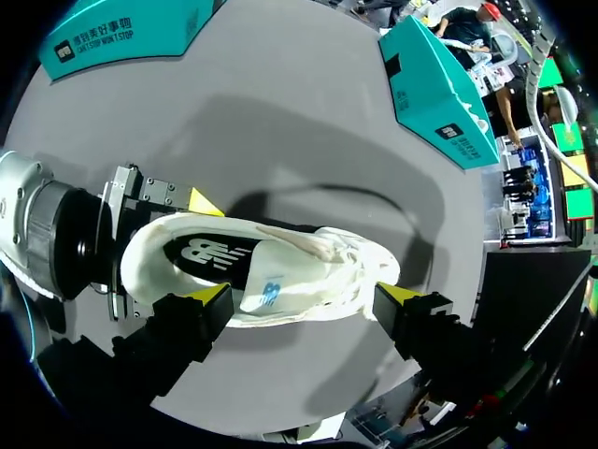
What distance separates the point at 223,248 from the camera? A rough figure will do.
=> 160 mm.
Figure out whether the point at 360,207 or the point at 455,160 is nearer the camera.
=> The point at 360,207.
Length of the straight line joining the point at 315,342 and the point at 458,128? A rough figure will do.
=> 467 mm.
